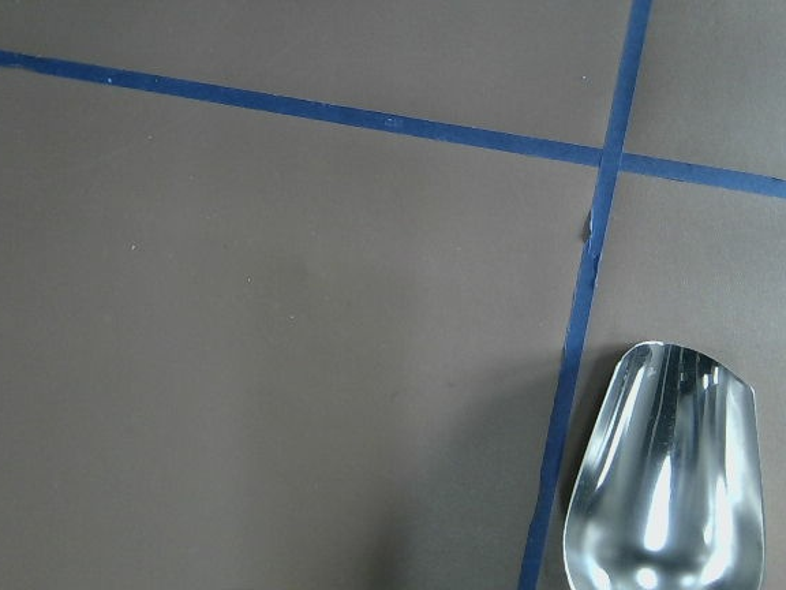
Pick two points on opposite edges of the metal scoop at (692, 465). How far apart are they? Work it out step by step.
Physical span ~ 8.9 cm
Endpoints: (581, 465), (759, 465)
Span in the image = 759 - 581 = 178 px
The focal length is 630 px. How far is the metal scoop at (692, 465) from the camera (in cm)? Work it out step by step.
Depth = focal length * physical span / span in the image = 630 * 8.9 / 178 = 31.5 cm
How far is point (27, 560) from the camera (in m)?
0.370
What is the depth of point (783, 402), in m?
0.336
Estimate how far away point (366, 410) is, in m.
0.353
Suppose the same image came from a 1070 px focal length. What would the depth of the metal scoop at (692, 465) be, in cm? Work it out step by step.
Depth = focal length * physical span / span in the image = 1070 * 8.9 / 178 = 53.5 cm
